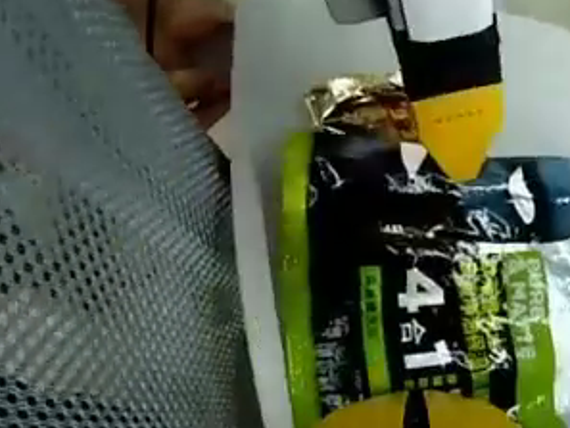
<question>In the actual world, the point at 256,131 is how far from the point at 250,382 (inches)? No need to be exact. Tell me briefly.</question>
<answer>My estimate is 4 inches.</answer>
<question>How long would a straight line from the point at 229,164 to the point at 561,300 be (inches)? No need to be exact. Tell me briefly.</question>
<answer>approx 6 inches</answer>
<question>How far is the point at 488,271 from where the picture was taken (inches)? No need to be exact. Tell me briefly.</question>
<answer>The point at 488,271 sits about 5 inches away.</answer>
<question>Range to the point at 133,352 (inches)? No need to be exact. Tell me briefly.</question>
<answer>About 4 inches from the camera.</answer>
